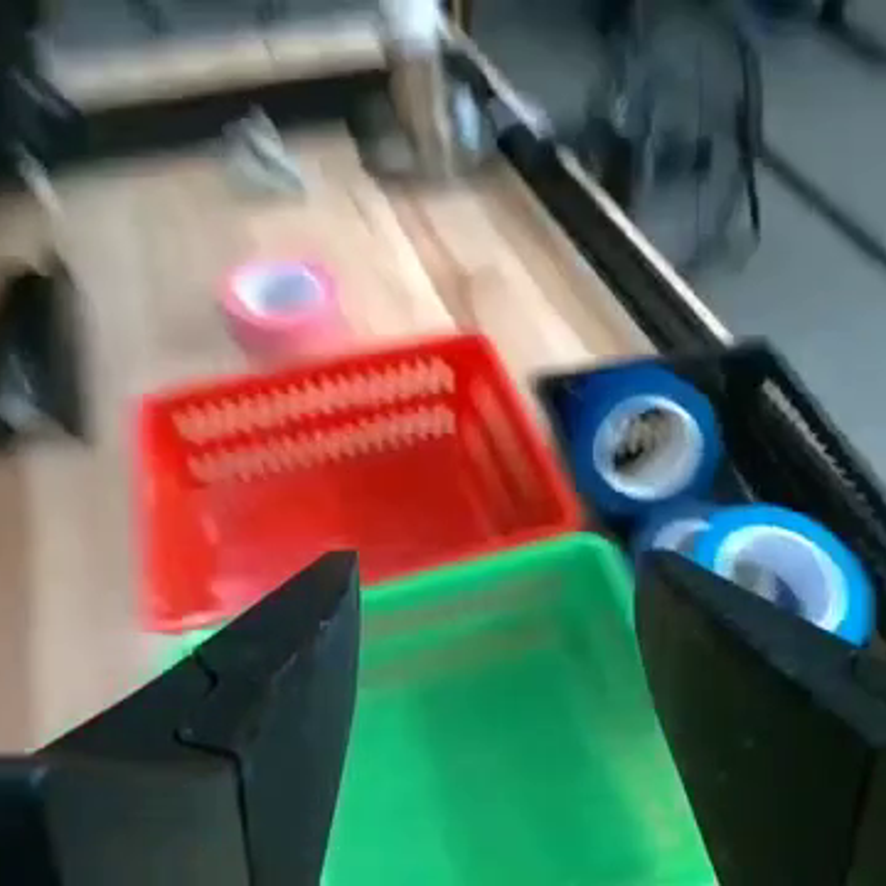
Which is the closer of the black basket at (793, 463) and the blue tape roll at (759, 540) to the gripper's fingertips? The blue tape roll
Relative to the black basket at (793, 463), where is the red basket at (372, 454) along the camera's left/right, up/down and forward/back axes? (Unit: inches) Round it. Left by 7 in, then up by 0 in, then forward by 2 in
